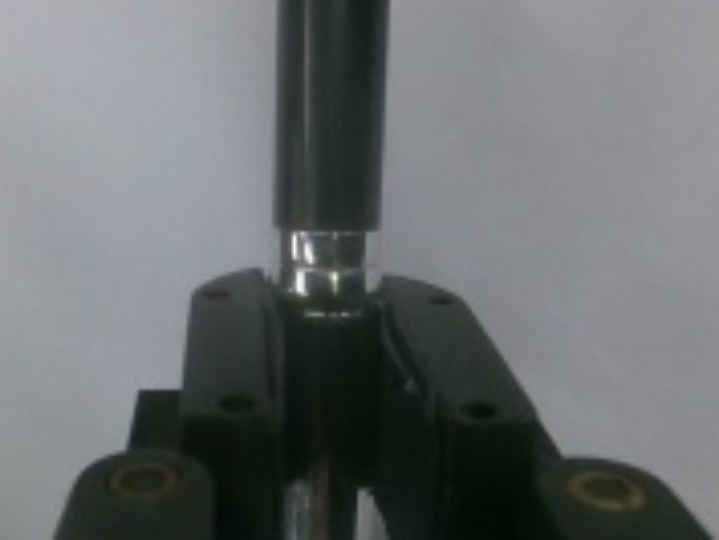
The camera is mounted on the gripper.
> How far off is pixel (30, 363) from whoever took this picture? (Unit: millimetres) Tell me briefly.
Roughly 143 millimetres from the viewpoint.
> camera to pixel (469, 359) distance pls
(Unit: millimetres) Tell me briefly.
84 millimetres from the camera.
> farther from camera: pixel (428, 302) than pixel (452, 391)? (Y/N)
Y
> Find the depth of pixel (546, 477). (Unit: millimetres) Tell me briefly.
73 millimetres from the camera.
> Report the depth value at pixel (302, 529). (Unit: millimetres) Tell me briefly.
Around 92 millimetres.
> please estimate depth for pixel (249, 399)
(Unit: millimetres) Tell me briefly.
The depth is 76 millimetres.
